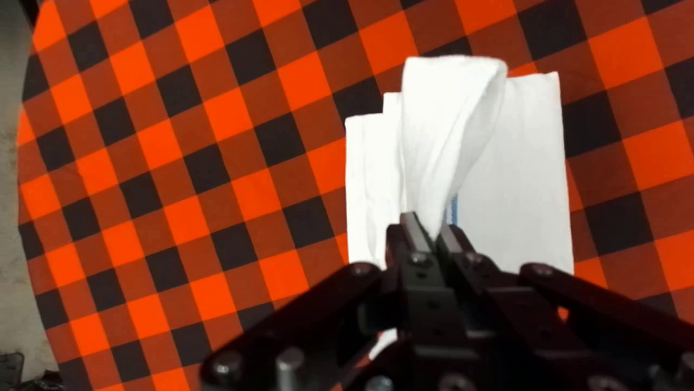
Does pixel (399,270) appear closer to the camera than pixel (185,82) in this picture?
Yep
Tell me how far into the scene pixel (94,219) sits, measured from the camera. Give it in inches. No need to be exact. Digits only.
17
Pixel (602,174) is how far from the camera in inches? No need to be exact. Digits only.
12
